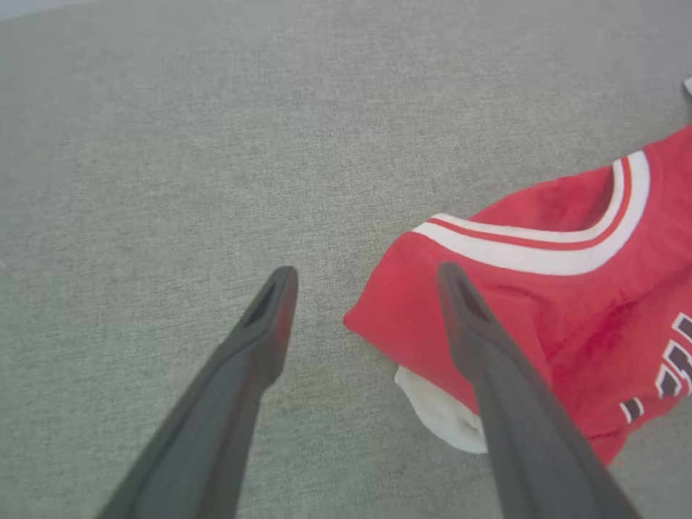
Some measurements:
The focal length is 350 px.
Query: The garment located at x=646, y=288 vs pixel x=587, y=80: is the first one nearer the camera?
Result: yep
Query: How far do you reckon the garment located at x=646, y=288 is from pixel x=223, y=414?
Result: about 0.180 m
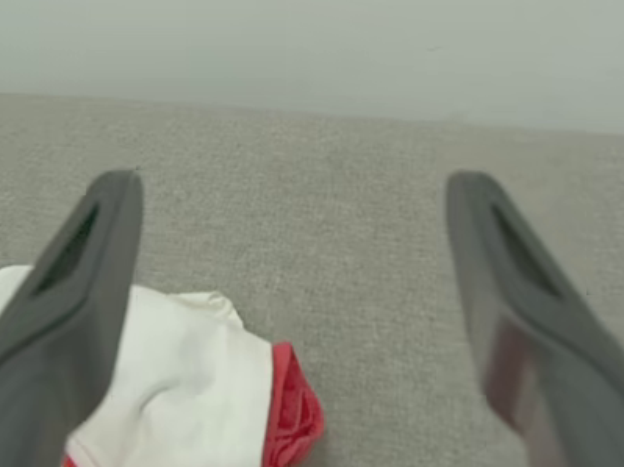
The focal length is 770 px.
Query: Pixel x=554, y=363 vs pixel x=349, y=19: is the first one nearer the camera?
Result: yep
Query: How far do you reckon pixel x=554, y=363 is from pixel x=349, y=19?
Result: about 0.566 m
